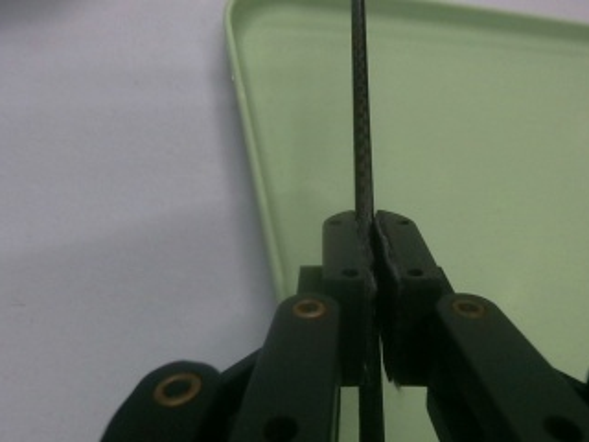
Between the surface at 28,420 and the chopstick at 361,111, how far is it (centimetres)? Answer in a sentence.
Taking depth into account, the chopstick at 361,111 and the surface at 28,420 are 12.3 centimetres apart.
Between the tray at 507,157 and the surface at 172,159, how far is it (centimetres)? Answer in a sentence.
The direct distance between the surface at 172,159 and the tray at 507,157 works out to 15.5 centimetres.
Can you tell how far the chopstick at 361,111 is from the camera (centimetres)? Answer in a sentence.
The depth of the chopstick at 361,111 is 12.2 centimetres.
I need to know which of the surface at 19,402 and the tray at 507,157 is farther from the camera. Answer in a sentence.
Comparing the tray at 507,157 and the surface at 19,402, the more distant object is the tray at 507,157.
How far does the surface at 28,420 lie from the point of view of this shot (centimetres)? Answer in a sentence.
From the lens, the surface at 28,420 is about 10.7 centimetres away.
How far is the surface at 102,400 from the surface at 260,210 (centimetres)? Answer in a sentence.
The segment joining the surface at 102,400 and the surface at 260,210 has a length of 7.0 centimetres.
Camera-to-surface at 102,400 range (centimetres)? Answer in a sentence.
The picture puts the surface at 102,400 at a depth of 11.2 centimetres.
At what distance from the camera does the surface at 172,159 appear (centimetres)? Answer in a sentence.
The surface at 172,159 appears at a camera distance of 14.7 centimetres.
